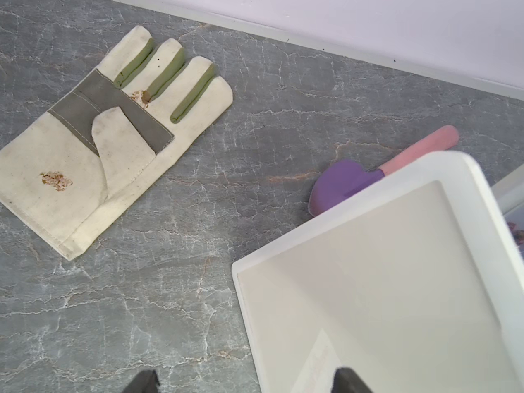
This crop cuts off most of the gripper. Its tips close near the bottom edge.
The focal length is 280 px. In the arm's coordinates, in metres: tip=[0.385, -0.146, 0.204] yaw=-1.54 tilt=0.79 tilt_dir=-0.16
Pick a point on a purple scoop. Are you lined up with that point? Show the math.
Purple scoop: at (345, 179)
Where the gripper would land, going straight down: (205, 343)
Gap right in the image ≈ 0.158 m
Gap up in the image ≈ 0.169 m
Image right, in the arm's axes = (cos(yaw), sin(yaw)) = (cos(-1.54), sin(-1.54)) = (0.031, -1.000)
Image up, in the arm's axes = (-sin(yaw), cos(yaw)) = (1.000, 0.031)
Move = gap right · image right + gap up · image up = 0.158 · (0.031, -1.000) + 0.169 · (1.000, 0.031) = (0.174, -0.153) m
Target = tip + move = (0.385, -0.146) + (0.174, -0.153) = (0.559, -0.299) m
Distance to move = √(0.174² + (-0.153)²) = 0.232 m
Lined up (within 0.02 m)? 0.232 ≥ 0.02, so no
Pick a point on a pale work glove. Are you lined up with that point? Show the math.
Pale work glove: at (72, 172)
Where the gripper would land, going straight down: (205, 343)
Gap right in the image ≈ -0.143 m
Gap up in the image ≈ 0.158 m
Image right, in the arm's axes = (cos(yaw), sin(yaw)) = (cos(-1.54), sin(-1.54)) = (0.031, -1.000)
Image up, in the arm's axes = (-sin(yaw), cos(yaw)) = (1.000, 0.031)
Move = gap right · image right + gap up · image up = -0.143 · (0.031, -1.000) + 0.158 · (1.000, 0.031) = (0.154, 0.148) m
Target = tip + move = (0.385, -0.146) + (0.154, 0.148) = (0.539, 0.002) m
Distance to move = √(0.154² + 0.148²) = 0.214 m
Lined up (within 0.02 m)? 0.214 ≥ 0.02, so no
